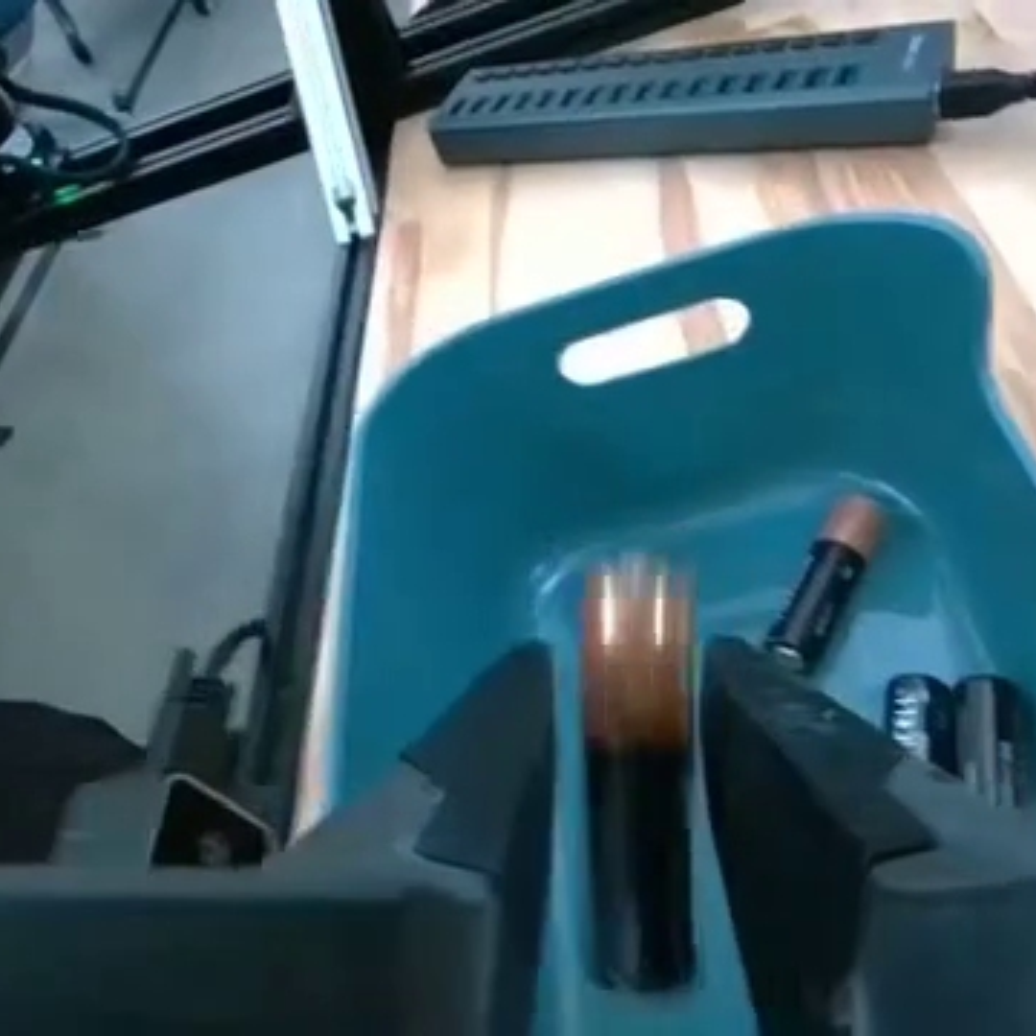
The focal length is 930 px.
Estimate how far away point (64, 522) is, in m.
1.574
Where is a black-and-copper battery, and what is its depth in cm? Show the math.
Location: (646, 925)
Edges: (589, 774), (689, 773)
Apparent size = sqrt((689 - 589)**2 + (774 - 773)**2) = 100 px
True size ~ 1.1 cm
Depth = focal length * true size / apparent size = 930 * 1.1 / 100 = 10.2 cm
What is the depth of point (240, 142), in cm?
52.4
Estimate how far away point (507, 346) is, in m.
0.231
